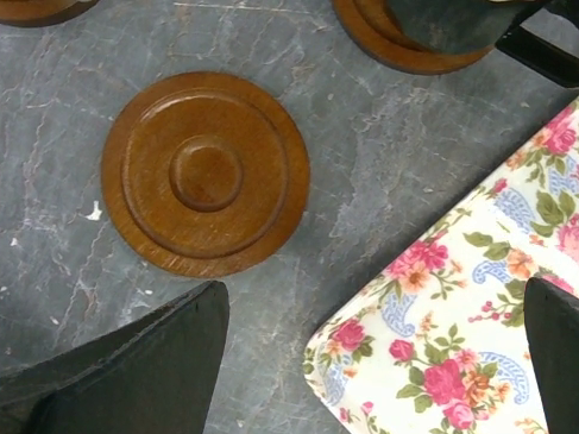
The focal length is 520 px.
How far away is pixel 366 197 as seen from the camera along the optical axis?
28.5 cm

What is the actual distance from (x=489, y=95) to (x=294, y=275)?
0.149 meters

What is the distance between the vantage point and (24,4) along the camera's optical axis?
0.292 meters

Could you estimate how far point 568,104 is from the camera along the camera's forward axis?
10.60 inches

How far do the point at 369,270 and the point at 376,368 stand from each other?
0.181 feet

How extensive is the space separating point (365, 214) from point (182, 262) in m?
0.101

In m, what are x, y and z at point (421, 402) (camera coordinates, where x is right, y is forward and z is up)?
(0.074, 0.281, -0.105)

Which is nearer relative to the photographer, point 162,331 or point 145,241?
point 162,331

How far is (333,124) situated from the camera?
0.286m

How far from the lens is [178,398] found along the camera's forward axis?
0.117m

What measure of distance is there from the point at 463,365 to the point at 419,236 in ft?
0.255

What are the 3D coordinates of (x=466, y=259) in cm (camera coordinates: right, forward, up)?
(9.9, 27.6, -2.4)

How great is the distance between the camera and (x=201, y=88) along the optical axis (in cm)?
28.3

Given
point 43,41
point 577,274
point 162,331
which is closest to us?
point 162,331

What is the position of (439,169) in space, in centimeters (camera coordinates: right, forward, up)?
(8.4, 28.0, 2.7)

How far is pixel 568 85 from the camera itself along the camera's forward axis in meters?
0.203

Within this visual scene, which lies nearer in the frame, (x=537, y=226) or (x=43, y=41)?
(x=537, y=226)

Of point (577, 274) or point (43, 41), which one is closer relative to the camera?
point (577, 274)

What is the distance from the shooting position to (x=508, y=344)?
27.4 cm

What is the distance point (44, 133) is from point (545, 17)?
0.930 ft

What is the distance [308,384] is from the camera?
0.954ft

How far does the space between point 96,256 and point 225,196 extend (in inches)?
3.11

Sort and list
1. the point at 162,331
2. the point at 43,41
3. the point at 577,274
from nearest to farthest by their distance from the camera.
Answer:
1. the point at 162,331
2. the point at 577,274
3. the point at 43,41
